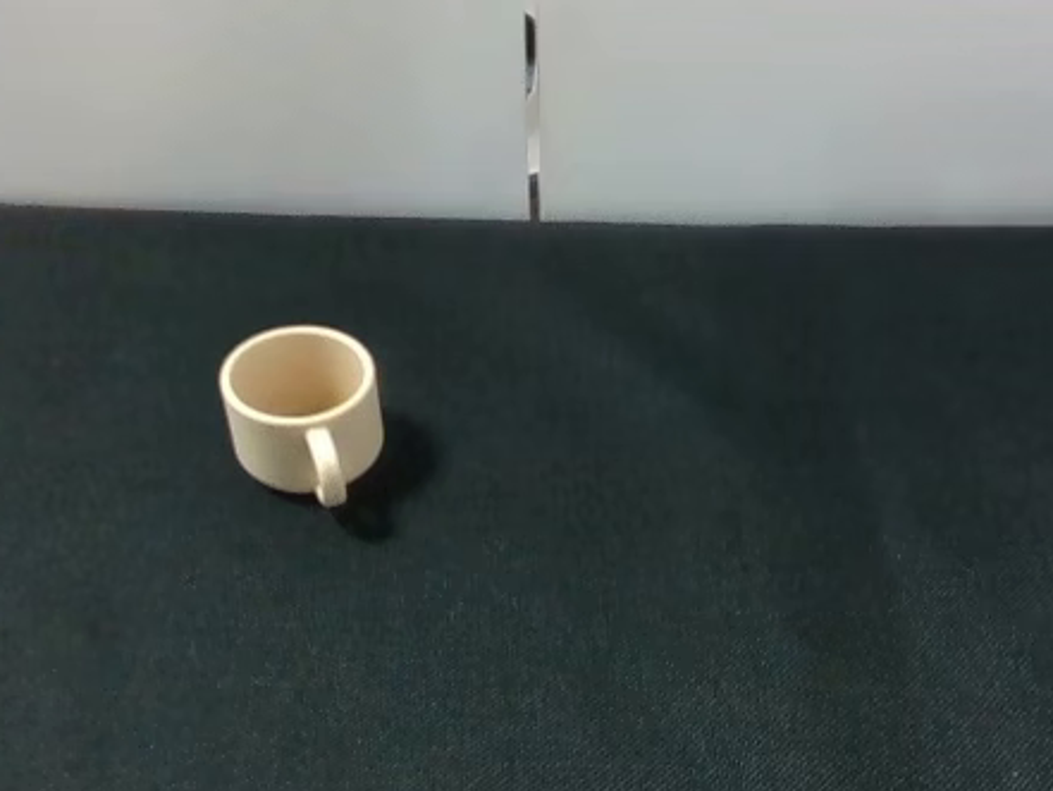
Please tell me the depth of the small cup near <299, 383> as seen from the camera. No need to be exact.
55 cm or so.
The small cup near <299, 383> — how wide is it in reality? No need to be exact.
My estimate is 5 cm.
